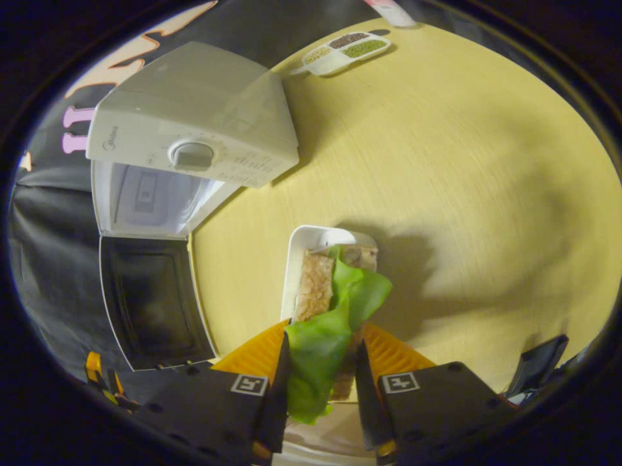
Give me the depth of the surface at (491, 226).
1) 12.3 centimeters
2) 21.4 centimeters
1
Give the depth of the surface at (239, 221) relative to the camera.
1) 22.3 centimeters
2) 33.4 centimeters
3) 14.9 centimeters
2
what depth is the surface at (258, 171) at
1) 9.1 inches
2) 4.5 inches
1
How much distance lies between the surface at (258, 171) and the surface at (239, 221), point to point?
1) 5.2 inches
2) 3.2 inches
1
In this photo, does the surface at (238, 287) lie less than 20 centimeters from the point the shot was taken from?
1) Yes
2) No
2
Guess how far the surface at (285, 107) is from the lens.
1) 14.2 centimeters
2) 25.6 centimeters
2
